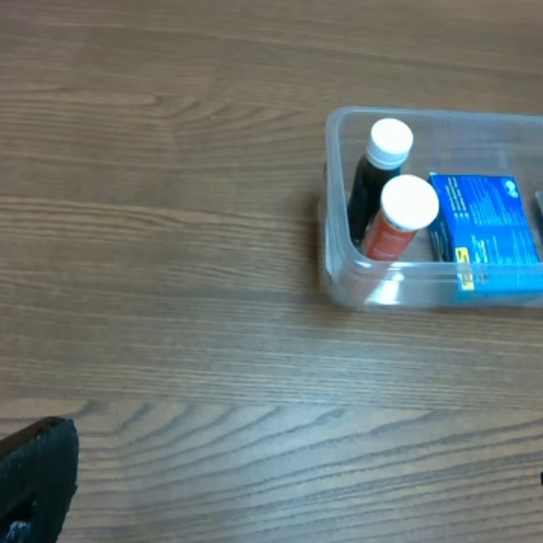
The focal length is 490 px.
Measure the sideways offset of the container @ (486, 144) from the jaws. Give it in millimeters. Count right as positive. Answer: 144
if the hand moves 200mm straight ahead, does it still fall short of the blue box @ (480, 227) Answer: Yes
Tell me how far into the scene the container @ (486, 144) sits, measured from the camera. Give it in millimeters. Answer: 398
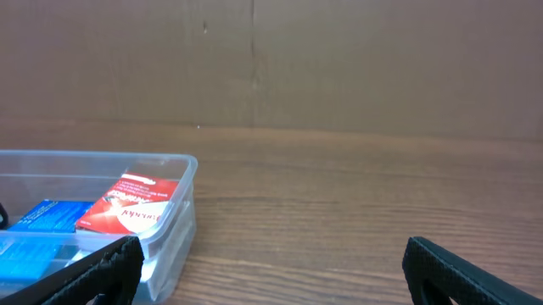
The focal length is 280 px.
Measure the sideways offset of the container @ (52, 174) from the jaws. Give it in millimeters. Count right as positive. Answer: -276
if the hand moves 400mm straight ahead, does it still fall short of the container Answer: No
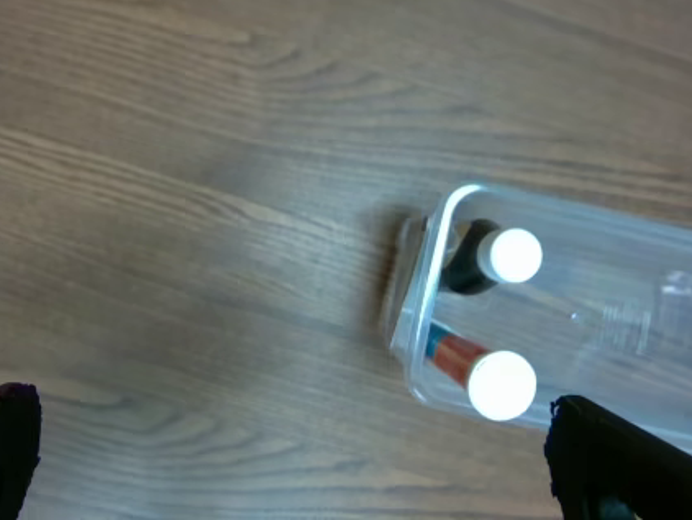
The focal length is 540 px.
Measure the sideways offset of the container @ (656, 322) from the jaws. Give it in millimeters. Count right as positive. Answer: 288
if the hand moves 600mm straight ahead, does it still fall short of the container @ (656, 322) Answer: No
